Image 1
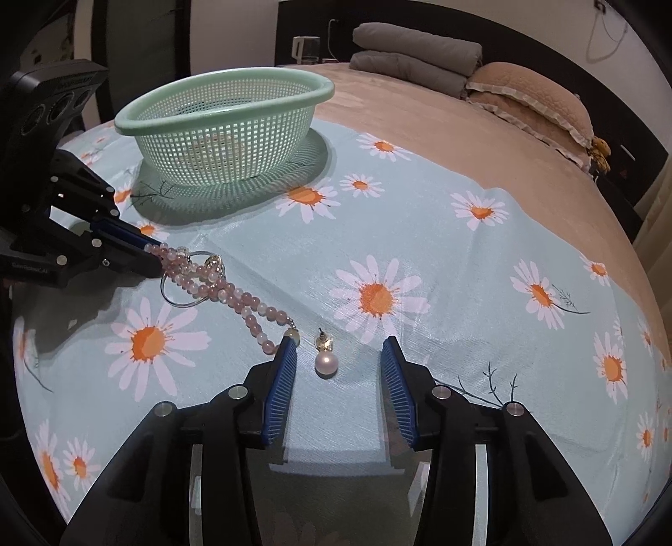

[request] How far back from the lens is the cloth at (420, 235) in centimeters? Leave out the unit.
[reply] 17.9
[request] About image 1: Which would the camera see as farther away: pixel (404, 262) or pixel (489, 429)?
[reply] pixel (404, 262)
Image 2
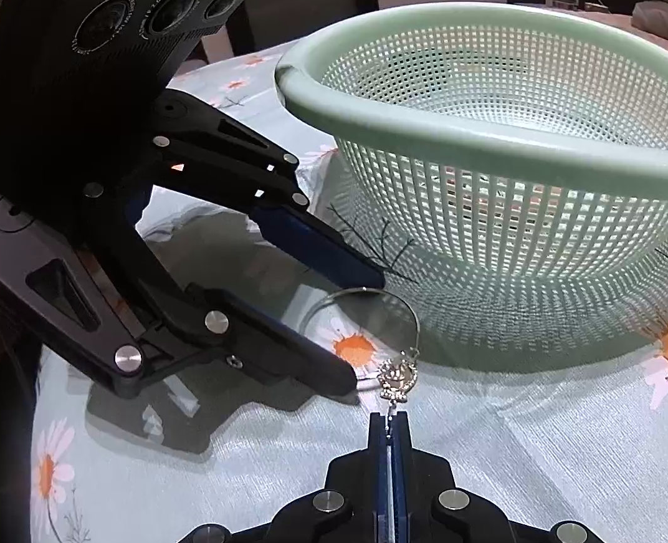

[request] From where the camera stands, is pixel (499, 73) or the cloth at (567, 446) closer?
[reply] cloth at (567, 446)
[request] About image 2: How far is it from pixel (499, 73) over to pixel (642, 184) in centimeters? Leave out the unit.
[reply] 19.8
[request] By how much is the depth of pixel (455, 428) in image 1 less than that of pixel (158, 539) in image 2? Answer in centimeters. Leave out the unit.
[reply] 3.4
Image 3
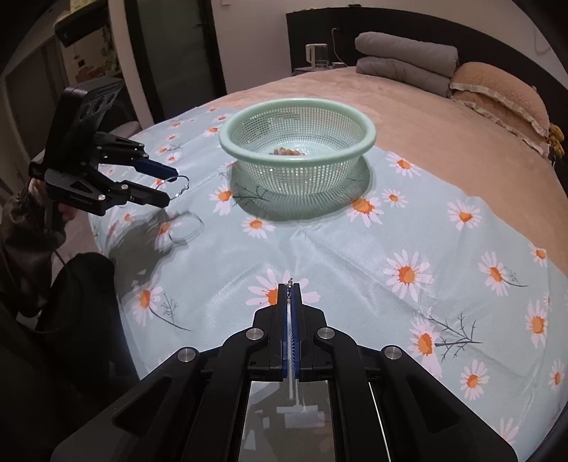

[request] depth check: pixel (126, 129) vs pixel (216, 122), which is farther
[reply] pixel (126, 129)
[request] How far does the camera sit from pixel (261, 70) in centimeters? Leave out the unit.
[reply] 165.9
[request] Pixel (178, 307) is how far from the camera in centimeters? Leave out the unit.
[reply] 19.6
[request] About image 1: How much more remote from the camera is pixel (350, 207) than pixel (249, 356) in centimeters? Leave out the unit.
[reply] 7.6
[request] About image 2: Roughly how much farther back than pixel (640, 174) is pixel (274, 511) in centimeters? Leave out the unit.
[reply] 3.7
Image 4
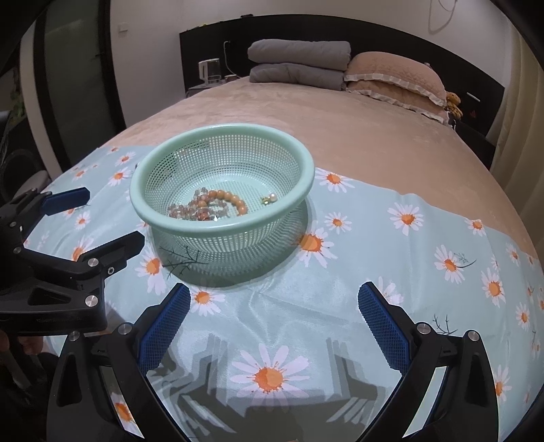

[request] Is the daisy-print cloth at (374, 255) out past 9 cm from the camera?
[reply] yes
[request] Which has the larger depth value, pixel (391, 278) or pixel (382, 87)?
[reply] pixel (382, 87)
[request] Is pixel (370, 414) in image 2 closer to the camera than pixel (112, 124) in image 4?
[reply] yes
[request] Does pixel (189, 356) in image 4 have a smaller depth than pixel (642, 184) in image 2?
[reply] no
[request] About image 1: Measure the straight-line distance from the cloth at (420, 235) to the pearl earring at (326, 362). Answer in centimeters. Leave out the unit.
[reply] 11.4
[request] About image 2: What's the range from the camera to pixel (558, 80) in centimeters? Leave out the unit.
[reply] 20.0
